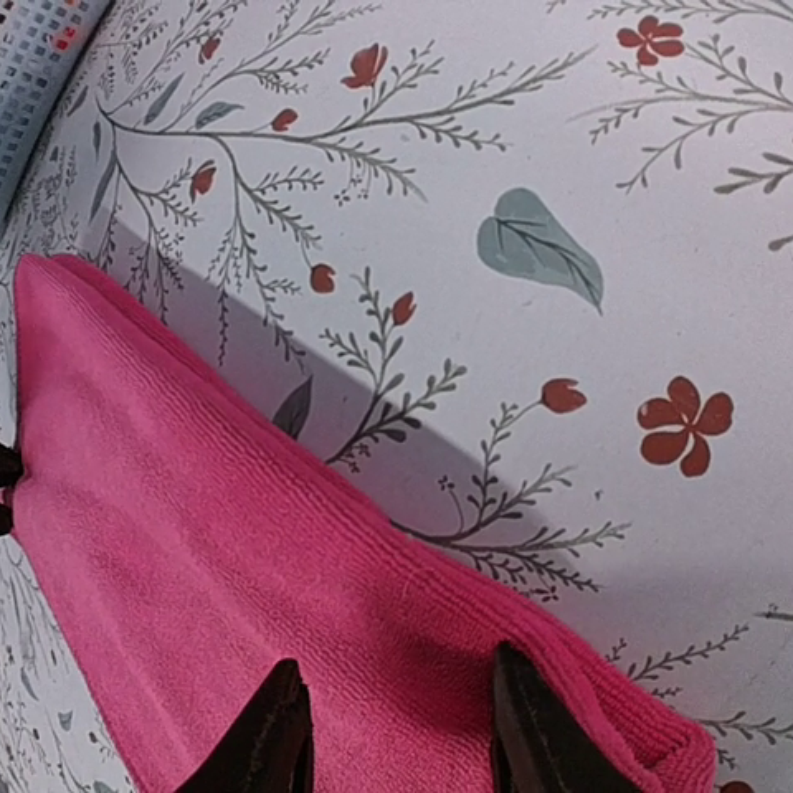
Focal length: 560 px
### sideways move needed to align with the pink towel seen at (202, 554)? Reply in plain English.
To line the gripper up with the pink towel seen at (202, 554), it needs to move 2.0 inches to the left.

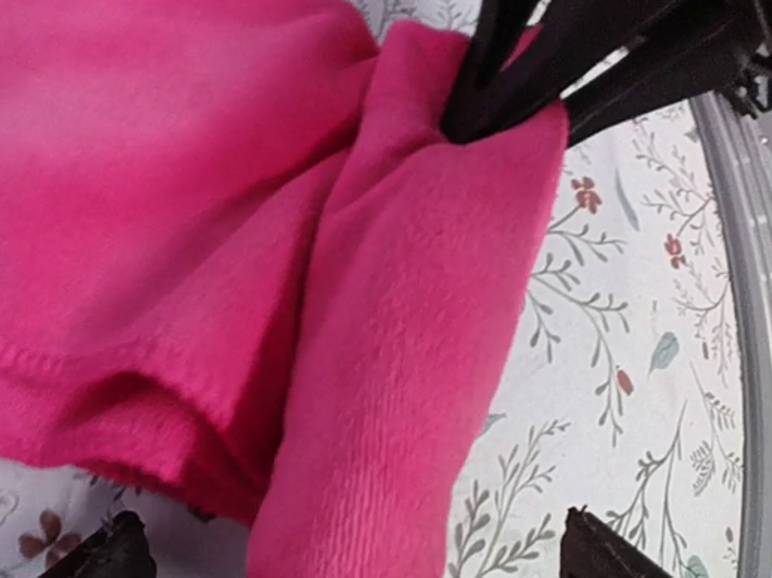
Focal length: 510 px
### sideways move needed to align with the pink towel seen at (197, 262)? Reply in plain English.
To line the gripper up with the pink towel seen at (197, 262), it needs to move 1.3 inches to the left.

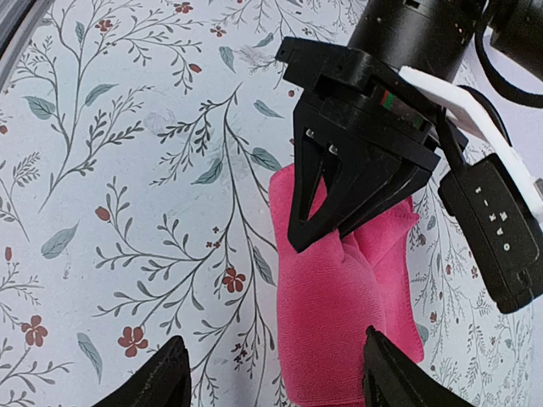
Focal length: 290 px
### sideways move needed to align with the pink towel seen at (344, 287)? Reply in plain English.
To line the gripper up with the pink towel seen at (344, 287), it needs to move 1.3 inches to the right.

